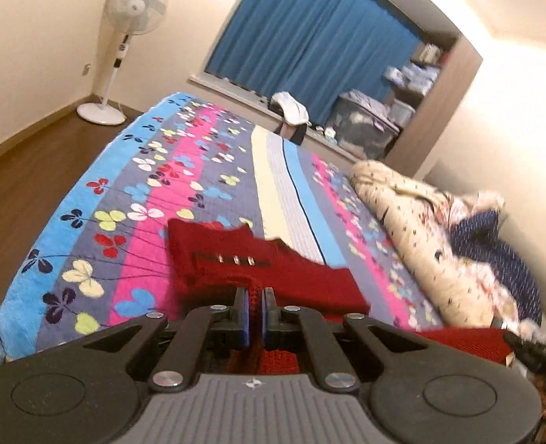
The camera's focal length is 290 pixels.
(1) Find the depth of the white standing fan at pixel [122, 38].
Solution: Somewhere near 1.63 m.
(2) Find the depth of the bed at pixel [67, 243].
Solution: Somewhere near 0.41 m.
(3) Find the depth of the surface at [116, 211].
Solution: Somewhere near 0.54 m.
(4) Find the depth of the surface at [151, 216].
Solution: Somewhere near 0.60 m.
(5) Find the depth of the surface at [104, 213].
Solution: Somewhere near 0.52 m.
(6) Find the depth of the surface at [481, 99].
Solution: Somewhere near 2.13 m.
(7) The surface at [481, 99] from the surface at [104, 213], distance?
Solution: 3.11 m or so.
